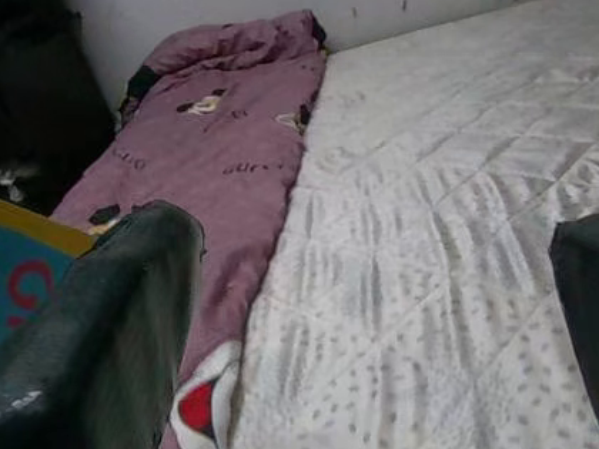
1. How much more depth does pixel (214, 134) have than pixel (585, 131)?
Pixel (214, 134) sits deeper in the scene than pixel (585, 131), by 0.318 metres.
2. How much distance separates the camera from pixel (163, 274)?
Judging by eye, pixel (163, 274) is 0.083 metres from the camera.
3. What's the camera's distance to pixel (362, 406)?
From where the picture was taken, pixel (362, 406) is about 0.439 metres away.
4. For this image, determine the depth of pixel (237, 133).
Judging by eye, pixel (237, 133) is 0.980 metres from the camera.
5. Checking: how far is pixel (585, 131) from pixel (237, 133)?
The vector from pixel (585, 131) to pixel (237, 133) has a length of 0.540 metres.
